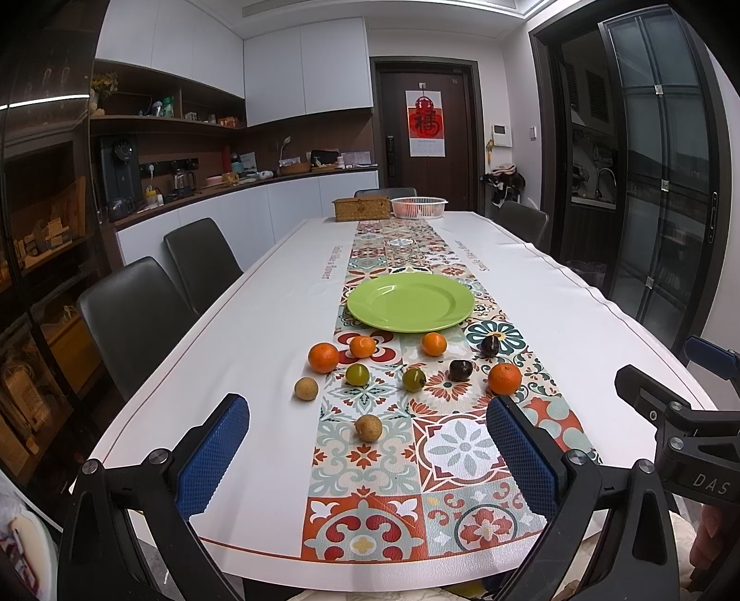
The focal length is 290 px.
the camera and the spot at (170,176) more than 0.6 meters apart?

yes

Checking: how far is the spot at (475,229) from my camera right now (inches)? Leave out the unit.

40.9

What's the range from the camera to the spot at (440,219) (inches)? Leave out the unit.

48.2

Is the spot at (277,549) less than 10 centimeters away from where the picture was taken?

no

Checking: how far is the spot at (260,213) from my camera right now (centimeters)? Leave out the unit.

193.7

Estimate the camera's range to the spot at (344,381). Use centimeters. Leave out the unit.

34.5

